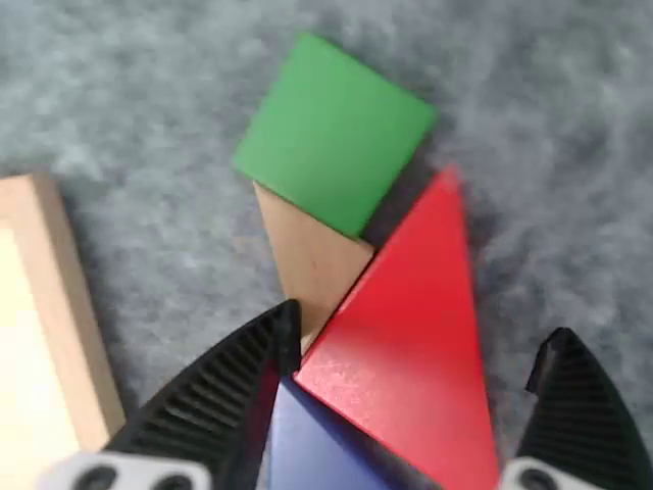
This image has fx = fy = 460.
How wide should I open the fingers to get around the green square in inches? 1.4
How far is the plain wood triangle at (x=311, y=259) from me, looking through this camera in inches? 4.6
How much distance lies between the green square at (x=333, y=133) and the plain wood triangle at (x=311, y=259), point to point in inches? 1.3
